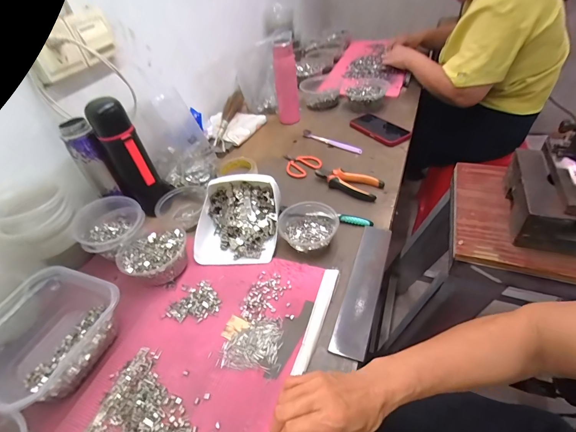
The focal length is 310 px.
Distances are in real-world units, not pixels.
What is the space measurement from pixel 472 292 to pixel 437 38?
1.036 meters

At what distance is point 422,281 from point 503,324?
826 millimetres

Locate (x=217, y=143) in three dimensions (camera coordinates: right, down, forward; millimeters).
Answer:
(-191, -194, 826)

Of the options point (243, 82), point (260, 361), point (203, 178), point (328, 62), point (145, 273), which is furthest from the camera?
point (328, 62)

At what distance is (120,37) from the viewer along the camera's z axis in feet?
2.294

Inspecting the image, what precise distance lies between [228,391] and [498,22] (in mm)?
1102

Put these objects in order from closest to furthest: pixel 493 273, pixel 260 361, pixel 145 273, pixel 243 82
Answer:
pixel 260 361, pixel 145 273, pixel 493 273, pixel 243 82

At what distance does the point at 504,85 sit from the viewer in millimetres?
907

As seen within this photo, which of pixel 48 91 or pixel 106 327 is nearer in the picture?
pixel 106 327

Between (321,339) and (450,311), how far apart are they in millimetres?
354

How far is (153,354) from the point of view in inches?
17.39

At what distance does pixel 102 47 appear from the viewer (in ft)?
2.078

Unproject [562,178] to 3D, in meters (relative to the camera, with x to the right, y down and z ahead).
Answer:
(0.487, -0.067, 0.544)

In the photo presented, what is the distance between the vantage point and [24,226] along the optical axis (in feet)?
1.637

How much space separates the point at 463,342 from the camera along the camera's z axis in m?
0.353

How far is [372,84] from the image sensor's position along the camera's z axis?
973 millimetres

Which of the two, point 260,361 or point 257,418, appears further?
point 260,361

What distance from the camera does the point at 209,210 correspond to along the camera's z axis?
616 mm

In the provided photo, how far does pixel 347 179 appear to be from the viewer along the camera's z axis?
67.5cm

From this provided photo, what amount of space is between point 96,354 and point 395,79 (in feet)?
3.542

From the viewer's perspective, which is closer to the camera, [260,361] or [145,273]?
[260,361]

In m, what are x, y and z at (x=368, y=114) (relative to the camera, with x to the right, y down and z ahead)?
(0.235, -0.296, 0.897)

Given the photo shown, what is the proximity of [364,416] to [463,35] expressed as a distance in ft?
3.308
